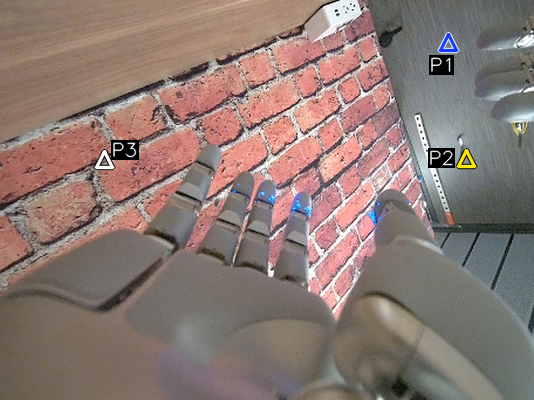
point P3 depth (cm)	42
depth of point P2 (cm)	171
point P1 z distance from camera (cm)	152
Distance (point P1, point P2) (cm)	69
